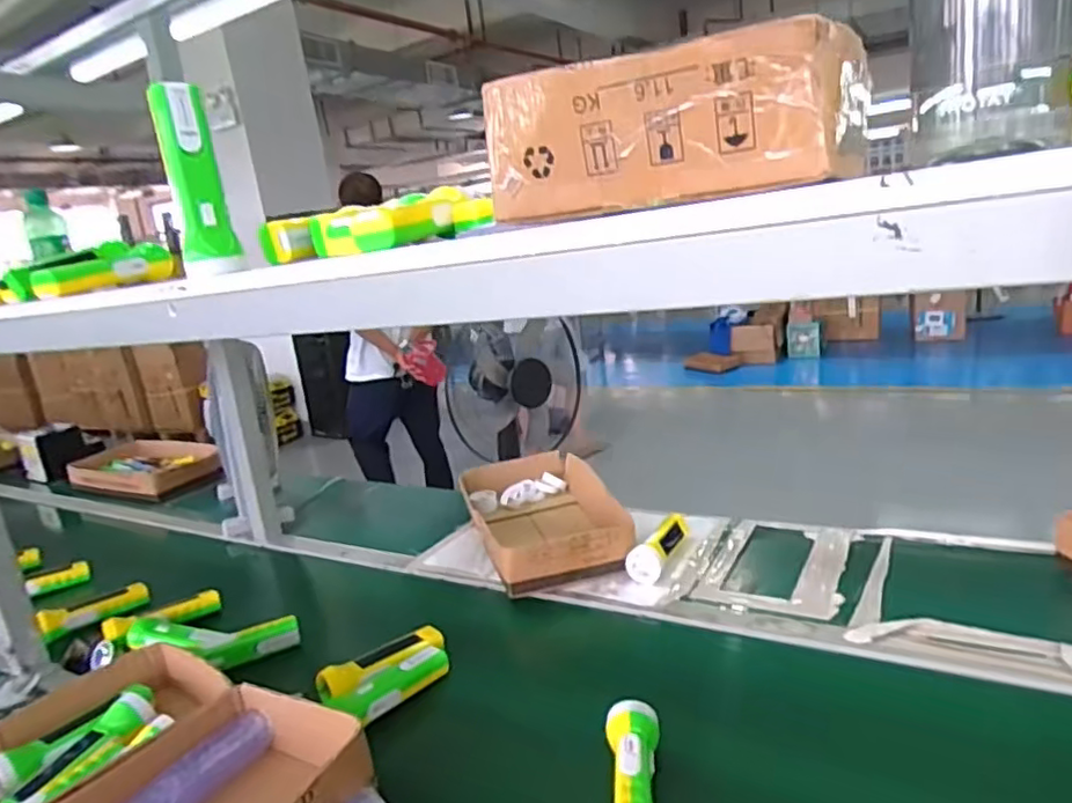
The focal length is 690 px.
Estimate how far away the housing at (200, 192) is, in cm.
60.7
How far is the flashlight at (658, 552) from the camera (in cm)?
109.1
